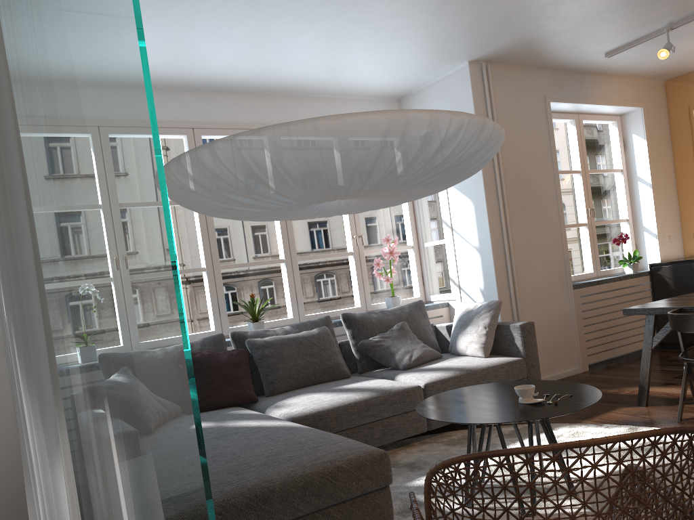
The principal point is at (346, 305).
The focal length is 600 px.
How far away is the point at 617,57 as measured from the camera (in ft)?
17.6

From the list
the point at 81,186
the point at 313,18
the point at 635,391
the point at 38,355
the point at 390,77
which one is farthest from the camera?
the point at 390,77

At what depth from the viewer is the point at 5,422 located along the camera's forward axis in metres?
3.13

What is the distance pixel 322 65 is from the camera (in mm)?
4584

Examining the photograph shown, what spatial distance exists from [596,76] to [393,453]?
4.33 metres

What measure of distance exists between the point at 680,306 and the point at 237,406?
291 centimetres

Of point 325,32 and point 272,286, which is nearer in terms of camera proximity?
point 325,32

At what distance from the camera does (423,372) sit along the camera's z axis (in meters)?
4.14

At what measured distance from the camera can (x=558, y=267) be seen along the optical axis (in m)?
5.42

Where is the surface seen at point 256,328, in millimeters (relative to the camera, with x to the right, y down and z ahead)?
(-705, 179, 4667)

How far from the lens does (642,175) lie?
6.28 m

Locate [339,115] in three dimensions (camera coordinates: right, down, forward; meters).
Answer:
(-0.02, -0.60, 1.89)

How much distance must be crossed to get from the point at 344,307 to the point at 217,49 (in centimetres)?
5003

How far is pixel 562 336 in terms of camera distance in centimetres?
541

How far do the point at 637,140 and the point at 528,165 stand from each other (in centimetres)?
183

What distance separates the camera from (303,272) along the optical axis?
54219 millimetres

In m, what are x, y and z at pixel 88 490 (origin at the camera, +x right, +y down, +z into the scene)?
(-0.81, 0.58, 1.87)

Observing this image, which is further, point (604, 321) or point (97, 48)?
point (604, 321)

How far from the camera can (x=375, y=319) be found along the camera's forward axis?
475 centimetres

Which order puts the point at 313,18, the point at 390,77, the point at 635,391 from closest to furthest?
1. the point at 313,18
2. the point at 635,391
3. the point at 390,77

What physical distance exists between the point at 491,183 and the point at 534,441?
233cm

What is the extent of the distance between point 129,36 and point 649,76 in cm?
666

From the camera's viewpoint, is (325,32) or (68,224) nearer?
(68,224)
